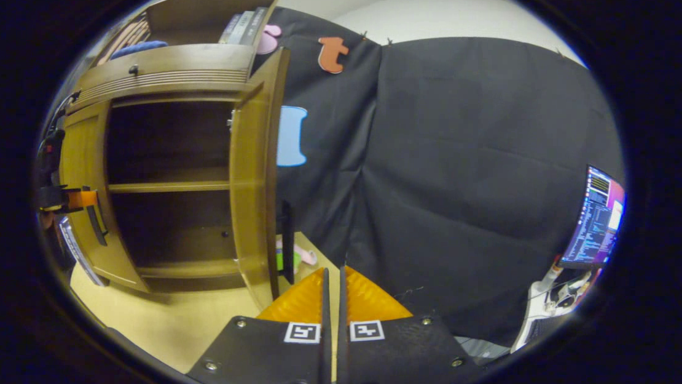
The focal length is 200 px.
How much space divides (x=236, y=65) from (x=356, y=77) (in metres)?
0.80

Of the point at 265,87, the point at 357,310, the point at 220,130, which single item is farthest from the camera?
the point at 220,130

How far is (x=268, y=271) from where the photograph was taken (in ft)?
0.63

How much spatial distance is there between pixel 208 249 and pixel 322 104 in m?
0.86

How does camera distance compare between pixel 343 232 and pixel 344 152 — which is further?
pixel 343 232

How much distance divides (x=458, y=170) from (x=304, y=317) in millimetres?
794

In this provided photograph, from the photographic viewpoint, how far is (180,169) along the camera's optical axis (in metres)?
0.45

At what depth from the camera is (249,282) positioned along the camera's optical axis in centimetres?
38.5

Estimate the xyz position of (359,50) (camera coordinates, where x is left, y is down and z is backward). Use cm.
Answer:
(-11.8, -92.0, -85.0)

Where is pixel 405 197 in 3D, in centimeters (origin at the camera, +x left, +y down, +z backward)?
(-30.7, 2.9, -89.9)

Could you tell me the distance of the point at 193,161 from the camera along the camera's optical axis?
500mm

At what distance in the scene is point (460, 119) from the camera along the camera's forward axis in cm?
64.1

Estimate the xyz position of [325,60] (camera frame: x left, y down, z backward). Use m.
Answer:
(0.067, -0.761, -0.785)

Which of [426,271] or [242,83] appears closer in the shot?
[242,83]

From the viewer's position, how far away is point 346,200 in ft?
3.68

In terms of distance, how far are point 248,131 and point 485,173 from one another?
2.493 ft

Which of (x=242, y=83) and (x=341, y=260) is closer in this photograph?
(x=242, y=83)

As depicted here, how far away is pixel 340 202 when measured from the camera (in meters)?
1.10

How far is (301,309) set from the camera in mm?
85

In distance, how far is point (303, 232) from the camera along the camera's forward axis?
103.1cm

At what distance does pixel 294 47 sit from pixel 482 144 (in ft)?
3.14

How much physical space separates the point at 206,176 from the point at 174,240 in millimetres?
353

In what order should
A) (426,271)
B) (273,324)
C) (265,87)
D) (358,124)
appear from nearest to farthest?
1. (273,324)
2. (265,87)
3. (426,271)
4. (358,124)
